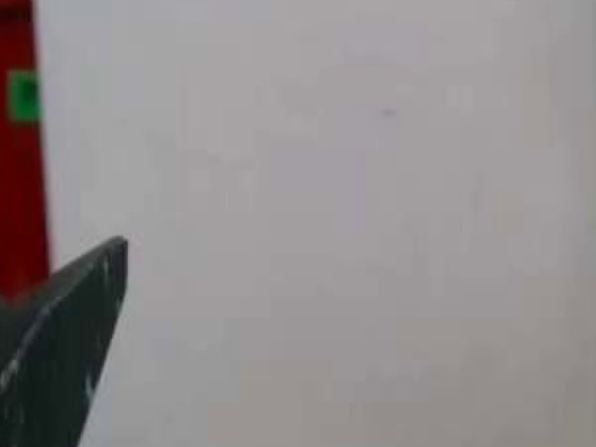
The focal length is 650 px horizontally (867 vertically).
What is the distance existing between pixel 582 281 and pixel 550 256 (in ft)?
0.082

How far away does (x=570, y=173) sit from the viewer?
1.378ft

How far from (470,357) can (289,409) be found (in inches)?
5.50

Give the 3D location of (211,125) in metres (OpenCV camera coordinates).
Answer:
(-0.063, -0.054, 0.479)

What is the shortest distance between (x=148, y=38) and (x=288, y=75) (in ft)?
0.355

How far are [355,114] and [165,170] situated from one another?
0.149m

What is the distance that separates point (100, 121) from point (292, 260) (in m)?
0.168

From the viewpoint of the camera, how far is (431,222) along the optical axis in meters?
0.447

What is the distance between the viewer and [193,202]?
1.609 feet

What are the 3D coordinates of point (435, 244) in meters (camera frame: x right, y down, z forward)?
(0.097, 0.011, 0.448)

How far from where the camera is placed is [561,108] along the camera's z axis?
0.416 metres

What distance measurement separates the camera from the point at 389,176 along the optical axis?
45.0 cm

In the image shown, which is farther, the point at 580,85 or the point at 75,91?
the point at 75,91

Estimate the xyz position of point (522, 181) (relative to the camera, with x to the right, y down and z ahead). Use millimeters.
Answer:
(152, -21, 428)

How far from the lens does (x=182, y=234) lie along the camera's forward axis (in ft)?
1.626

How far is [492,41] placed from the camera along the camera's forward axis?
42.2 centimetres

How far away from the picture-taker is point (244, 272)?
1.597ft

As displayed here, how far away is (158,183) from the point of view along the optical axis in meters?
0.495

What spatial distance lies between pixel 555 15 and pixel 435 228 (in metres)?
0.131
